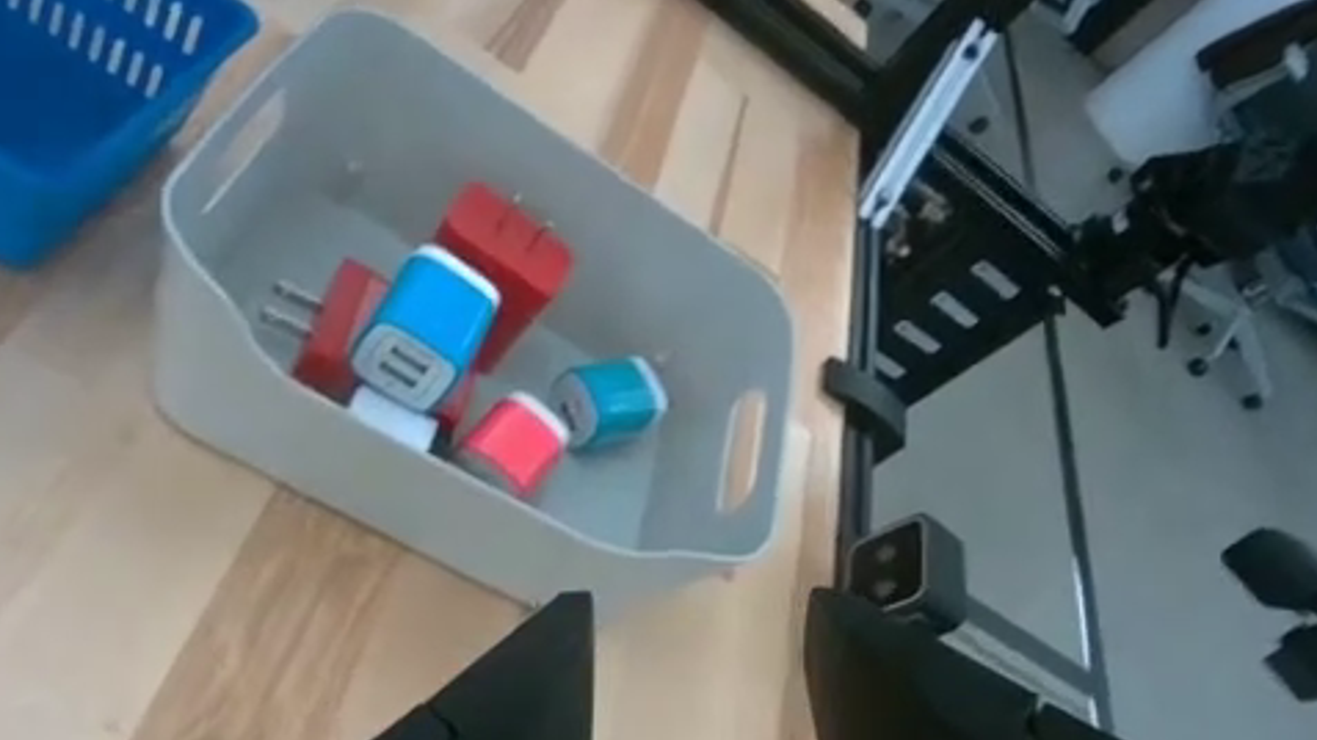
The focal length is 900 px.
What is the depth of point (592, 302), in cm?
36.8
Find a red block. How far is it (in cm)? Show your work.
Location: (492, 233)
Opposite edges: (436, 233), (535, 318)
Size in the image = √((535 - 436)² + (318 - 233)²) = 130 px
Actual size ≈ 4.4 cm
Distance = focal length × actual size / size in the image = 900 × 4.4 / 130 = 30.5 cm
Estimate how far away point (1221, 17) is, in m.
3.871
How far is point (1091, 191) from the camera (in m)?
3.839
